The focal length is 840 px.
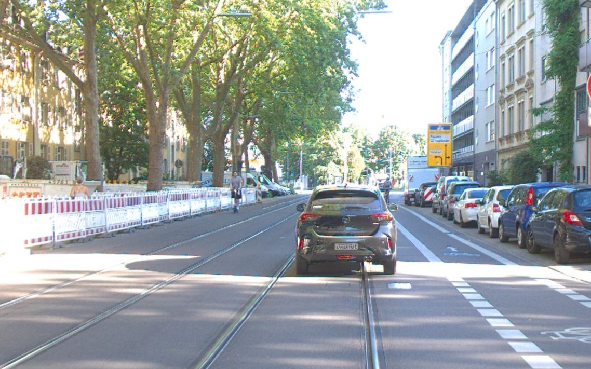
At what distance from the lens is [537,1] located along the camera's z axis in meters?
48.4

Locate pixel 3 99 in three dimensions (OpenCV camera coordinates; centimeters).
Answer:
(-1810, -507, 5462)

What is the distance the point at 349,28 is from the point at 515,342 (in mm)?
50478

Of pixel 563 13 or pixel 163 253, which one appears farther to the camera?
pixel 563 13

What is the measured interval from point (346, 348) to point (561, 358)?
6.30 ft

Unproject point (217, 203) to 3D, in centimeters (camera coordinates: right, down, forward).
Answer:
(-401, 94, 4407)

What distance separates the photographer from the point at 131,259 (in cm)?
1679

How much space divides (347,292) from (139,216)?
17.8 meters

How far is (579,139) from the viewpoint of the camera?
39.1m

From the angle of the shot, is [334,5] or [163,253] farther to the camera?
[334,5]

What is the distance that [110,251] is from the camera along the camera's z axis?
1842cm

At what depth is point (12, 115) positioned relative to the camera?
2178 inches

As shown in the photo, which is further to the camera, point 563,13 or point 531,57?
point 531,57

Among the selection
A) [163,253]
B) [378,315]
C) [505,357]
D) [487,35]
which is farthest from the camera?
[487,35]

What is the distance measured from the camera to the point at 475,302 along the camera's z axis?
34.3 feet

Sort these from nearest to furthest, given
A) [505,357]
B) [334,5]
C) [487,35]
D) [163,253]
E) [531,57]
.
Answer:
[505,357], [163,253], [531,57], [334,5], [487,35]

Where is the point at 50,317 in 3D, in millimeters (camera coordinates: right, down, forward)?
(-2698, 1407, 9636)

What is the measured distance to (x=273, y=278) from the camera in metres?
13.3

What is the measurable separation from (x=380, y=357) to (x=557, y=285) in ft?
18.9

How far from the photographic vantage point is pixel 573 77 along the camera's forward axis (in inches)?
1569

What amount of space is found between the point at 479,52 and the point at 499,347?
67169 mm

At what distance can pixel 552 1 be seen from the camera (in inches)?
1547

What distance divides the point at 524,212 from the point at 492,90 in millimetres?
47527
